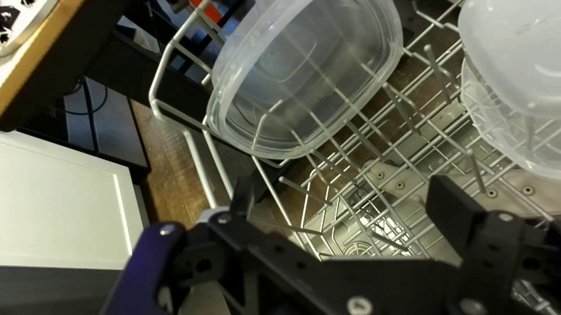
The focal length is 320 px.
> Please tell me the depth of the spot at (490,120) as seen from the camera. Report lengths in millimetres. Roughly is fine. Number only.
233
> From this vantage point, how far off is the spot at (104,181), in millimetres? Roughly is fine. Number only.
1285
> what is distance of the spot at (172,202) to the camera
Report lengths in millimetres. Roughly is fine. Number only.
1362
> How far back from the lens is the spot at (149,201), in millimetres? Roughly is fine. Number only.
1459
> What's the depth of the spot at (544,93) in this frame, in millimetres? Roughly is fine. Number only.
191
> For this photo, is the spot at (8,160) or the spot at (302,261) closer to the camera?
spot at (302,261)
> I'd like to know the distance between the spot at (8,160) and the spot at (104,181). Report lengths in millimetres. Roughly is fine. Number only.
323
